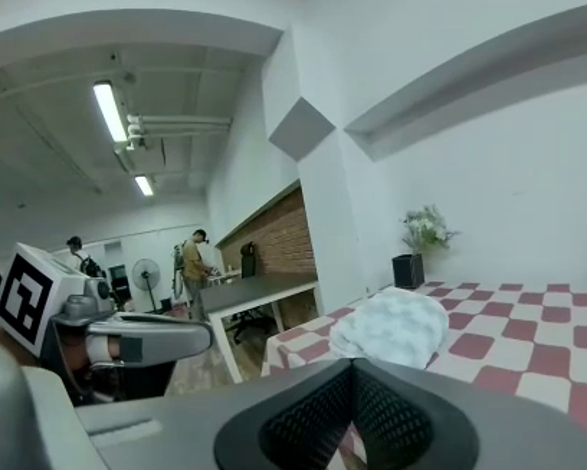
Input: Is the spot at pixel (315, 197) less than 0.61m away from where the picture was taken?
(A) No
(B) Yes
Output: (A) No
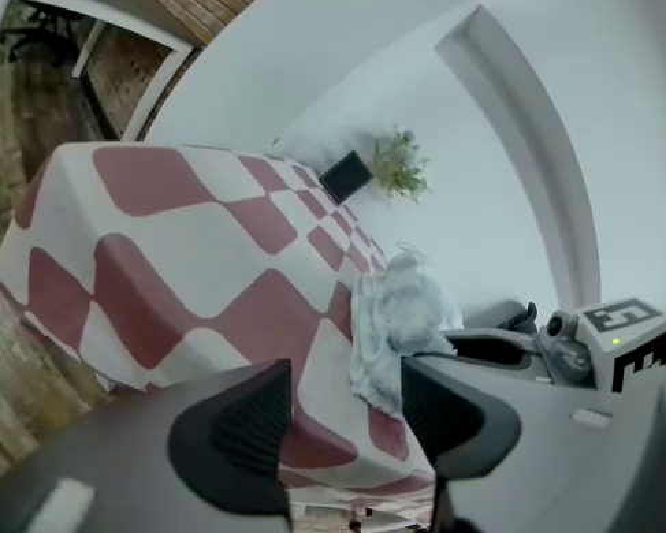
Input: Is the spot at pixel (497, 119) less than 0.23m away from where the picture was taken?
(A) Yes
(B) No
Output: (B) No
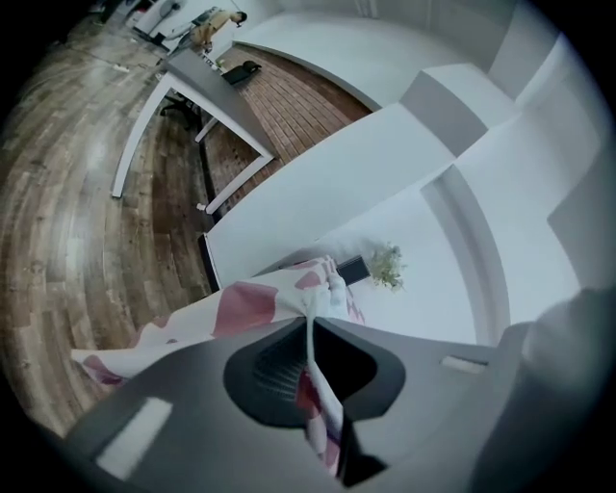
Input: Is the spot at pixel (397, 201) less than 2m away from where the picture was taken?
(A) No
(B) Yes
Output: (B) Yes
